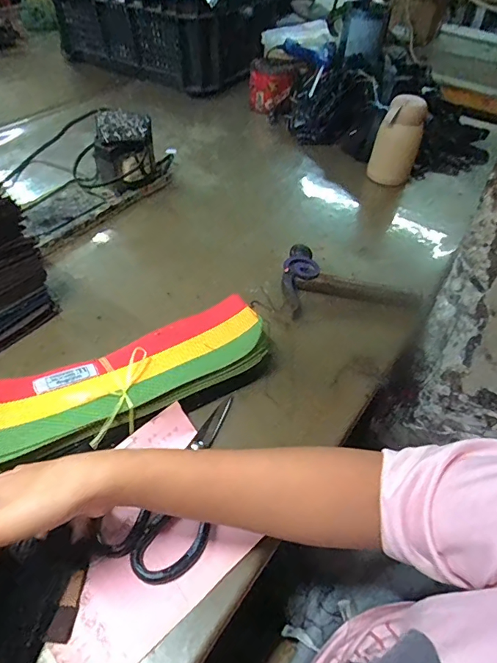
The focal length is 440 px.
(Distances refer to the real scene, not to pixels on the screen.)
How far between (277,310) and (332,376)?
0.120 m

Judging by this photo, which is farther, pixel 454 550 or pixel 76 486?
pixel 76 486

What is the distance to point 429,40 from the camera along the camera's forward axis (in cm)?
135.6

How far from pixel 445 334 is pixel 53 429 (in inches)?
19.67

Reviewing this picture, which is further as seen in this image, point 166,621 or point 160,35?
point 160,35

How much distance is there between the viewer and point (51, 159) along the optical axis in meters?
0.803

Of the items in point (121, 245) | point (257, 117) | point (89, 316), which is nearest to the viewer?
point (89, 316)

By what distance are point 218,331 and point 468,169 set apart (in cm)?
70.9

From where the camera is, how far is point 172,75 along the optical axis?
3.524 feet

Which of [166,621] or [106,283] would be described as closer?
[166,621]

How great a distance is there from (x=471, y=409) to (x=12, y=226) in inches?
23.72

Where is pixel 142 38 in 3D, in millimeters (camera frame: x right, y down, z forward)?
(-256, -707, 1062)

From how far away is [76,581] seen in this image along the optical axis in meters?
0.357

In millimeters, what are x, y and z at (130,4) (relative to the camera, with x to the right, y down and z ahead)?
(-276, -763, 1025)

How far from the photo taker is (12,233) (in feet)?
1.615

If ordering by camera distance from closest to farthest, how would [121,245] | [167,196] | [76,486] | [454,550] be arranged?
[454,550]
[76,486]
[121,245]
[167,196]

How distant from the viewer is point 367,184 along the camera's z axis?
0.895m

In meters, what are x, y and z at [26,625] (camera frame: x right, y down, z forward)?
(-0.167, 0.220, 0.324)

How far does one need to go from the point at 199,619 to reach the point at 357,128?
2.902ft

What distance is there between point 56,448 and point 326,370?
309mm

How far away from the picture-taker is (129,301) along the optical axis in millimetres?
586

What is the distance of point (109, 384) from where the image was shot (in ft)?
1.437

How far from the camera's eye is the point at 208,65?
1010 millimetres
